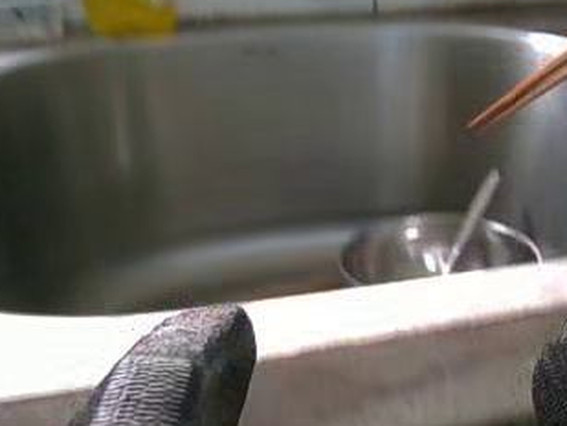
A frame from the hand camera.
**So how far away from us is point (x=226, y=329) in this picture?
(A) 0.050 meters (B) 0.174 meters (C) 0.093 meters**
C

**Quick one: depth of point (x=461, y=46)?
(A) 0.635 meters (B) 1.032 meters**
A

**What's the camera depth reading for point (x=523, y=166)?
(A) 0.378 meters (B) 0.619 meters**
B

